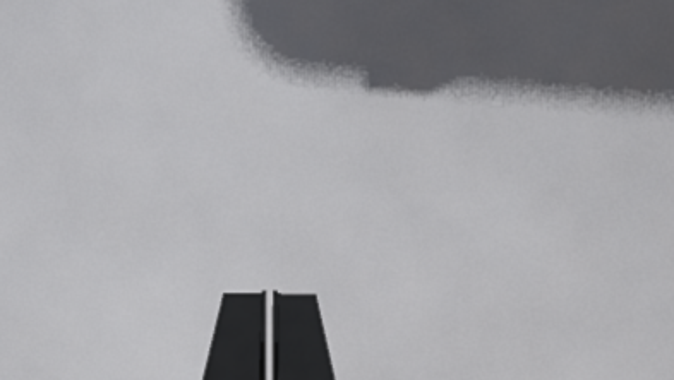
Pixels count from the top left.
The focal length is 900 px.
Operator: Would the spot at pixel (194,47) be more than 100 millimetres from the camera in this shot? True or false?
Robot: true
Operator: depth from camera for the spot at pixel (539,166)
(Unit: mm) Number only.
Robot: 230
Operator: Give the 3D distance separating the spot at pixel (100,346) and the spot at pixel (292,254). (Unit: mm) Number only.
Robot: 61
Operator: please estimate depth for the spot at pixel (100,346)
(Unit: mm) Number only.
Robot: 251
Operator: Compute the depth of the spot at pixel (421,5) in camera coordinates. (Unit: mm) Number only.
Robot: 225
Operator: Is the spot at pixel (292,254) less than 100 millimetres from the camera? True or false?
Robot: false
